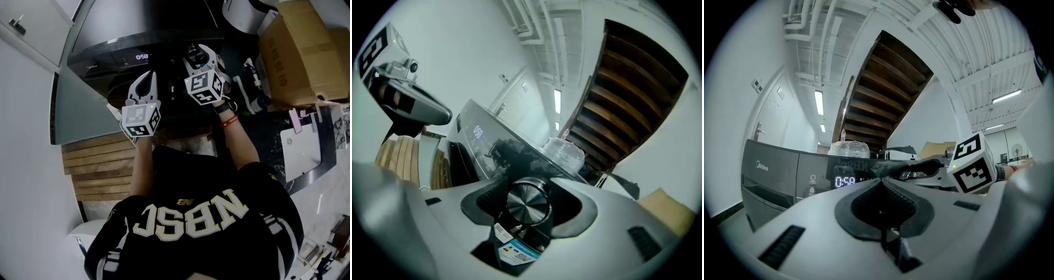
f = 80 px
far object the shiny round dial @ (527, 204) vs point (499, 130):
Point (499, 130).
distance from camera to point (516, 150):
5.0 inches.
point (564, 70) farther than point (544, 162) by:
44.6 inches.
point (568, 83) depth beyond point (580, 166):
27.2 inches.
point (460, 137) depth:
8.5 inches.
